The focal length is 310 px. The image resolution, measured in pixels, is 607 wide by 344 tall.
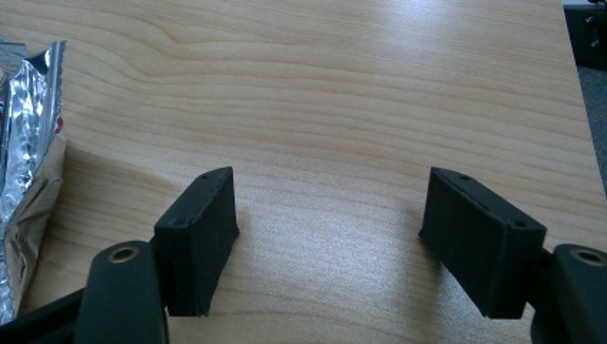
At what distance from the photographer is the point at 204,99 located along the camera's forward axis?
0.137 meters

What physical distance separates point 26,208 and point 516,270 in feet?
0.400

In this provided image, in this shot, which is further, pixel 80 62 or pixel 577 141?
pixel 80 62

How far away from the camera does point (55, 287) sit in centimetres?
9.8

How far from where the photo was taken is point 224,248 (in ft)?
0.268

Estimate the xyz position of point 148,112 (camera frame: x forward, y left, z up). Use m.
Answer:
(0.134, 0.067, 0.025)

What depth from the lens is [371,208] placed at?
112 mm

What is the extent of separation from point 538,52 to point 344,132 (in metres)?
0.110

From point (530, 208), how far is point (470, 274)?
59mm

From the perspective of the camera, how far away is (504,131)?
0.128m

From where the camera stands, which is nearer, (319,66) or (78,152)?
(78,152)

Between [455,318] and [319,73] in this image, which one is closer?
[455,318]

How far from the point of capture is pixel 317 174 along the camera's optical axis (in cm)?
11.9

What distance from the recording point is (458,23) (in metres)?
0.163

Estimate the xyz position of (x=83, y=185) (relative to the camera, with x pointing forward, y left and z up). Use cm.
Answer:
(11.6, 8.3, -0.5)

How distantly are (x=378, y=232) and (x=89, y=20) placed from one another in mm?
183

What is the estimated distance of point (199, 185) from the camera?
0.267 feet

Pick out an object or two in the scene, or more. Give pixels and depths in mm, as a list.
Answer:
- shiny wrapper (27, 144): 81 mm
